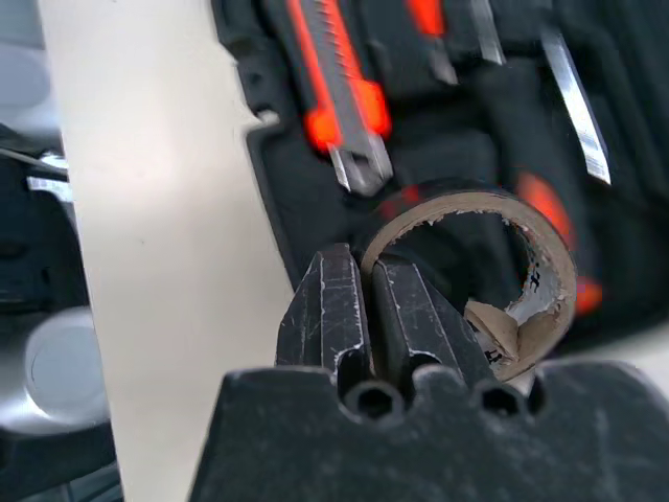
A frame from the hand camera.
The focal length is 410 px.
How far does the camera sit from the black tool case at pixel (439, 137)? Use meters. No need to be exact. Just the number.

0.15

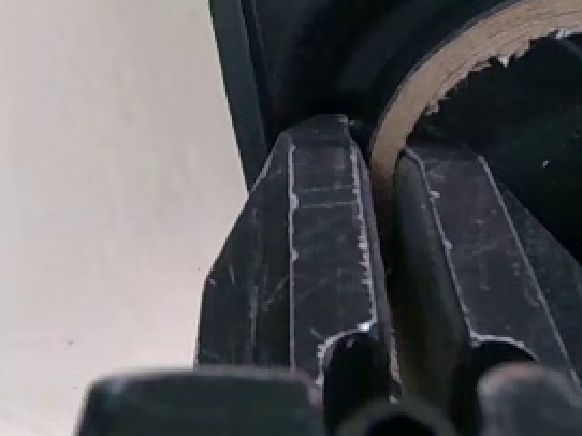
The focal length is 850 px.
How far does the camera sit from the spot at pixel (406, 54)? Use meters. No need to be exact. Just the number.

0.10

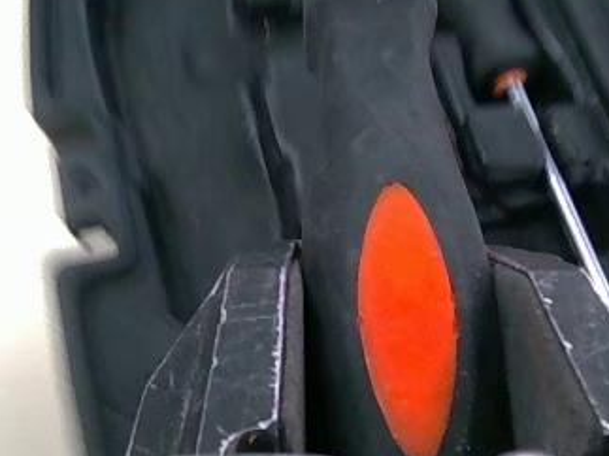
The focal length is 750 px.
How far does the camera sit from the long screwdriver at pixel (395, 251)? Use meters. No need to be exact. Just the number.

0.08

